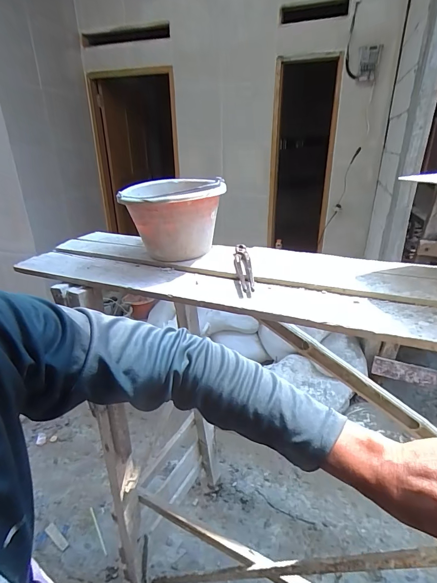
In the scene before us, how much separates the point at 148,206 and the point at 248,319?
0.512 meters

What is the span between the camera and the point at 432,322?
51.2cm

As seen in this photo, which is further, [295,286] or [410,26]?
[410,26]

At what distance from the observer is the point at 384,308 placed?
561 mm

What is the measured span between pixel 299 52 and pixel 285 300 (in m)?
1.963

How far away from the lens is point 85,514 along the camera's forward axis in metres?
1.498

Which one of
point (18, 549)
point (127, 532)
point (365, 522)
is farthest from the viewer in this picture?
point (365, 522)

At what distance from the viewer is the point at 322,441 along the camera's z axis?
1.077 ft

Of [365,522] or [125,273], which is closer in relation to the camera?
[125,273]

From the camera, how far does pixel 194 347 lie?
393mm

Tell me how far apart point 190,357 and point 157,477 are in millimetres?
1539

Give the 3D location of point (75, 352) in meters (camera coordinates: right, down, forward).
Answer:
(-0.136, 0.058, 0.318)

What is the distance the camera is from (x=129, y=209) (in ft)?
2.402

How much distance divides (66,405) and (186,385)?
12.5cm

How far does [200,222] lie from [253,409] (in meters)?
0.498

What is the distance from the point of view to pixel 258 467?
5.543ft

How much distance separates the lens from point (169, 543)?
1375 mm

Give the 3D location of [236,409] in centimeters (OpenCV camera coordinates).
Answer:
(2.0, 13.0, 36.9)

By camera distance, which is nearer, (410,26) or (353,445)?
(353,445)

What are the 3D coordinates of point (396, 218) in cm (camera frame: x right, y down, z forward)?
(84.3, -34.8, 158.5)

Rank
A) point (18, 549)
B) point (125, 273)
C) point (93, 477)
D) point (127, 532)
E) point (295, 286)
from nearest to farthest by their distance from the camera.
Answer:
point (18, 549)
point (295, 286)
point (125, 273)
point (127, 532)
point (93, 477)

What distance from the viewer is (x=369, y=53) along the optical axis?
70.52 inches

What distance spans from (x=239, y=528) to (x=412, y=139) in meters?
1.803
